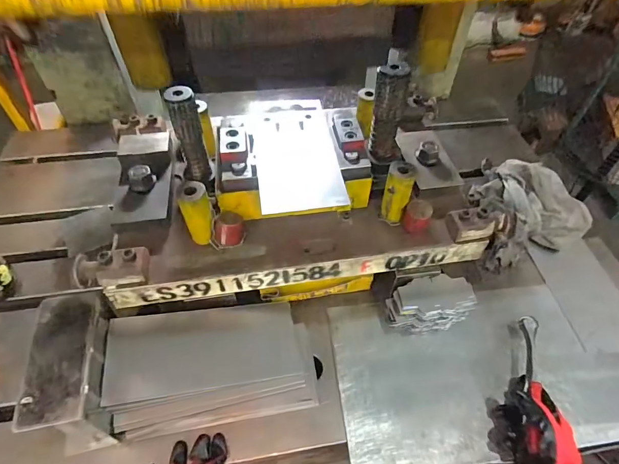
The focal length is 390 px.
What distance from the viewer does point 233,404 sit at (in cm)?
57.2

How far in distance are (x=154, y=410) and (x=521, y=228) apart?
71.2 centimetres

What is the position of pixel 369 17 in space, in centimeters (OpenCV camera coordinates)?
(6.5, -22.8, 40.7)

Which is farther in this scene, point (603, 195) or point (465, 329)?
point (603, 195)

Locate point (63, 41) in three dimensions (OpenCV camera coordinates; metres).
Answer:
(-0.541, -0.421, 0.883)

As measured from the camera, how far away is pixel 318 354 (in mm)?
614

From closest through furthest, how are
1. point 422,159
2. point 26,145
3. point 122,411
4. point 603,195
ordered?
point 122,411 → point 422,159 → point 26,145 → point 603,195

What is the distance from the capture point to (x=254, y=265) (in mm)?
594

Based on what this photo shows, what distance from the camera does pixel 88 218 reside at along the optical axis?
776 millimetres

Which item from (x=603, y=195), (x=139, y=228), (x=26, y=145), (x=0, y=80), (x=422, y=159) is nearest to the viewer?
(x=139, y=228)

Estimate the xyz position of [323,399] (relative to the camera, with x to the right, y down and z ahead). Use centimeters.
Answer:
(2.2, 25.1, 58.0)

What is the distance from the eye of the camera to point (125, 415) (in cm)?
53.4

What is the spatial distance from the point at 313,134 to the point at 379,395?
41.9cm

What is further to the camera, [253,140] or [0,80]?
[0,80]

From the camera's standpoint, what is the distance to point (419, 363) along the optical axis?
2.024 feet

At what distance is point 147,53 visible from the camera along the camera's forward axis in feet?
1.21

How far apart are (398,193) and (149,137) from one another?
1.425ft

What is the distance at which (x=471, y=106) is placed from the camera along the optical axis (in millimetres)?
1104

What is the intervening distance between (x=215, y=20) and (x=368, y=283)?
0.46m

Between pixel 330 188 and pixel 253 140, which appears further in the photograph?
pixel 253 140

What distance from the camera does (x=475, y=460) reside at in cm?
52.8

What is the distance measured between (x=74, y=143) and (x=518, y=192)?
3.321ft

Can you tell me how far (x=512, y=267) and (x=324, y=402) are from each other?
43.4 cm
